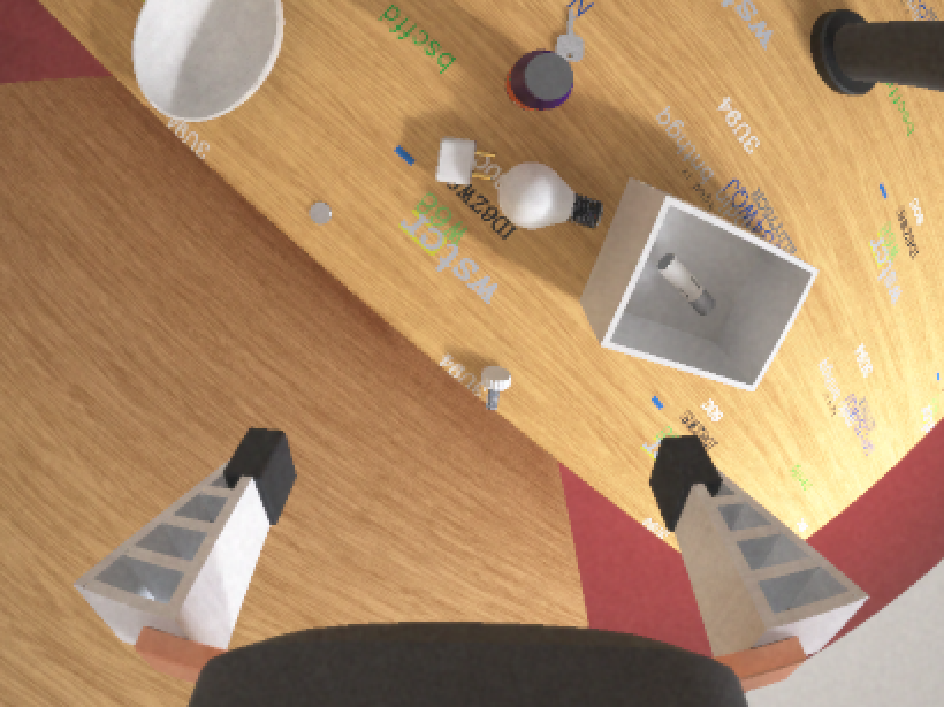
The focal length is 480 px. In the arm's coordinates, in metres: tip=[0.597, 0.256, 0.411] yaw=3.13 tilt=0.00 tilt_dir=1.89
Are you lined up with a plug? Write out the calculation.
Plug: pixel (459, 160)
Where the gripper would land: (476, 205)
Offset right in the image ≈ -0.014 m
Offset up in the image ≈ 0.042 m
Image right, in the arm's axes = (cos(yaw), sin(yaw)) = (cos(3.13), sin(3.13)) = (-1.000, 0.012)
Image up, in the arm's axes = (-sin(yaw), cos(yaw)) = (-0.012, -1.000)
Move = offset right × image right + offset up × image up = -0.014 × (-1.000, 0.012) + 0.042 × (-0.012, -1.000) = (0.013, -0.042) m
Target = tip + move = (0.597, 0.256) + (0.013, -0.042) = (0.610, 0.214) m
Length of the move = √(0.013² + (-0.042)²) = 0.044 m
Lined up (within 0.02 m)? 0.044 ≥ 0.02, so no
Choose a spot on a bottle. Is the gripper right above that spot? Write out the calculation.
Bottle: pixel (539, 81)
Where the gripper would land: (476, 205)
Offset right in the image ≈ 0.037 m
Offset up in the image ≈ 0.102 m
Image right, in the arm's axes = (cos(yaw), sin(yaw)) = (cos(3.13), sin(3.13)) = (-1.000, 0.012)
Image up, in the arm's axes = (-sin(yaw), cos(yaw)) = (-0.012, -1.000)
Move = offset right × image right + offset up × image up = 0.037 × (-1.000, 0.012) + 0.102 × (-0.012, -1.000) = (-0.038, -0.102) m
Target = tip + move = (0.597, 0.256) + (-0.038, -0.102) = (0.559, 0.154) m
Length of the move = √((-0.038)² + (-0.102)²) = 0.109 m
Lined up (within 0.02 m)? 0.109 ≥ 0.02, so no
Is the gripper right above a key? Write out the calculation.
Key: pixel (569, 42)
Where the gripper would land: (476, 205)
Offset right in the image ≈ 0.073 m
Offset up in the image ≈ 0.146 m
Image right, in the arm's axes = (cos(yaw), sin(yaw)) = (cos(3.13), sin(3.13)) = (-1.000, 0.012)
Image up, in the arm's axes = (-sin(yaw), cos(yaw)) = (-0.012, -1.000)
Move = offset right × image right + offset up × image up = 0.073 × (-1.000, 0.012) + 0.146 × (-0.012, -1.000) = (-0.075, -0.145) m
Target = tip + move = (0.597, 0.256) + (-0.075, -0.145) = (0.522, 0.111) m
Length of the move = √((-0.075)² + (-0.145)²) = 0.163 m
Lined up (within 0.02 m)? 0.163 ≥ 0.02, so no
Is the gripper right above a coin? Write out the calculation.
Coin: pixel (321, 213)
Where the gripper would land: (476, 205)
Offset right in the image ≈ -0.140 m
Offset up in the image ≈ -0.006 m
Image right, in the arm's axes = (cos(yaw), sin(yaw)) = (cos(3.13), sin(3.13)) = (-1.000, 0.012)
Image up, in the arm's axes = (-sin(yaw), cos(yaw)) = (-0.012, -1.000)
Move = offset right × image right + offset up × image up = -0.140 × (-1.000, 0.012) + (-0.006) × (-0.012, -1.000) = (0.140, 0.004) m
Target = tip + move = (0.597, 0.256) + (0.140, 0.004) = (0.737, 0.260) m
Length of the move = √(0.140² + 0.004²) = 0.140 m
Lined up (within 0.02 m)? 0.140 ≥ 0.02, so no
